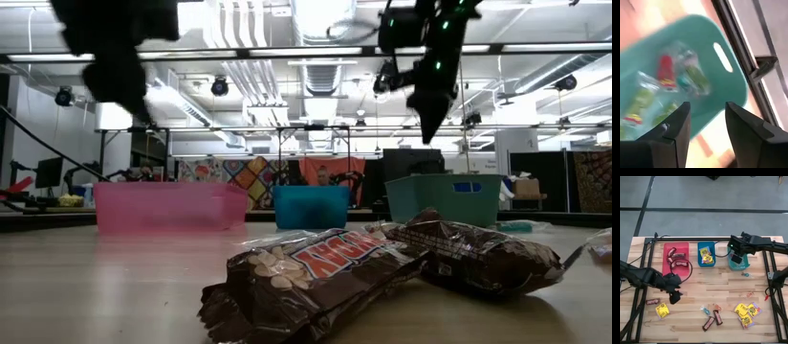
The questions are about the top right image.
gripper advance to level with the teal bin at pixel <703, 42>:
0.131 metres.
planar end effector move to the teal bin at pixel <703, 42>:
0.003 metres to the left, then 0.034 metres up.
